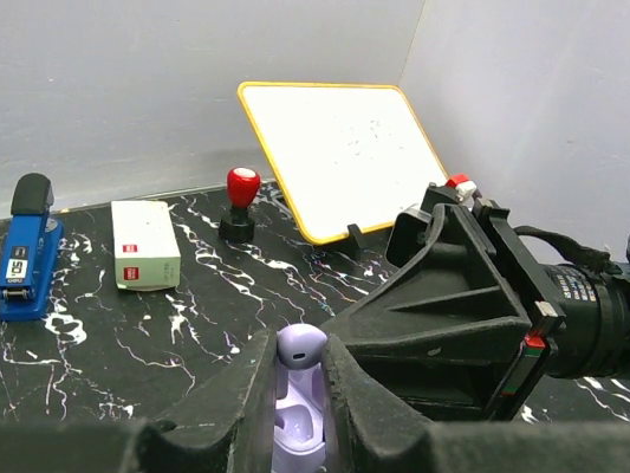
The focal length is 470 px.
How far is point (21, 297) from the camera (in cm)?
36.1
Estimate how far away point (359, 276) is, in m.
0.52
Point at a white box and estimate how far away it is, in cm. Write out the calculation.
Pixel: (148, 254)
Endpoints: (114, 247), (176, 243)
Span in pixels = sqrt((176 - 114)^2 + (247 - 243)^2) = 62 px
Real span: about 5.3 cm
Distance = focal length * real span / span in pixels = 470 * 5.3 / 62 = 40.2 cm
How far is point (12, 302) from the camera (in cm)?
36.5
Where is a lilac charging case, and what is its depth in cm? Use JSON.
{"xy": [300, 442], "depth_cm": 16.7}
